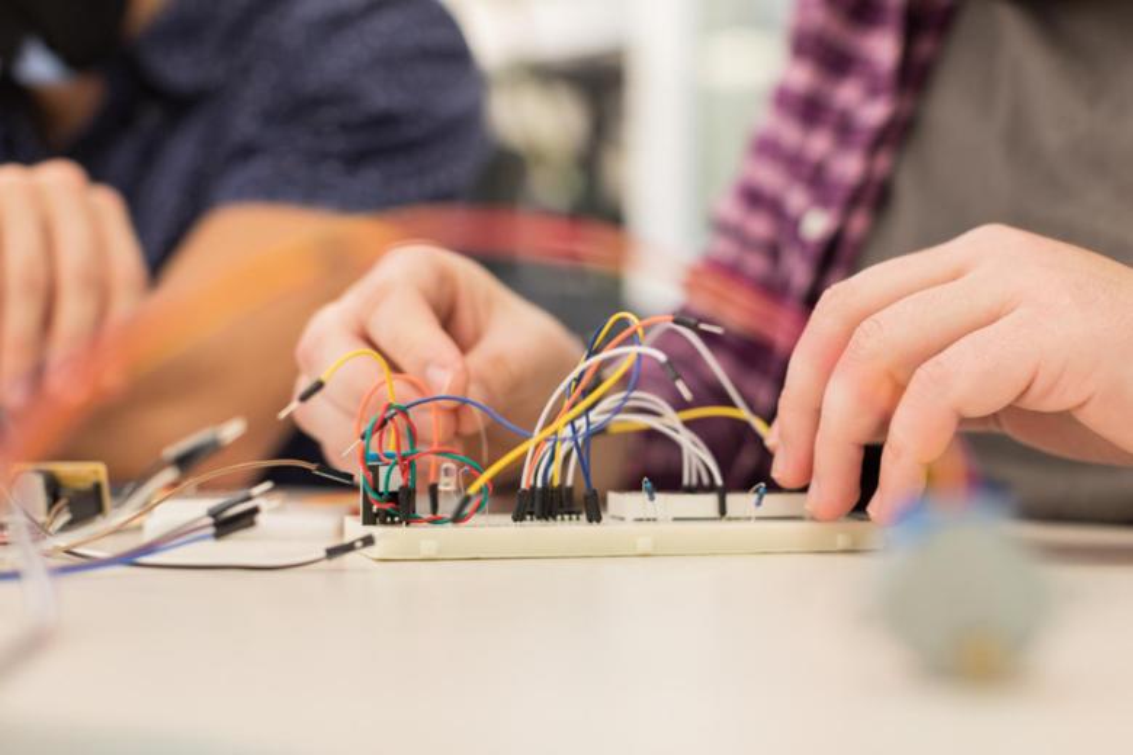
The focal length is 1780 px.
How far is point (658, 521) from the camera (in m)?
0.526
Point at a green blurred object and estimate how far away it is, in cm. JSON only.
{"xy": [962, 590], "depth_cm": 34.1}
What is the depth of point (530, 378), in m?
0.549
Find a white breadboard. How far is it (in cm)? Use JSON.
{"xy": [609, 540], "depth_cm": 51.2}
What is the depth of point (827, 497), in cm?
51.8
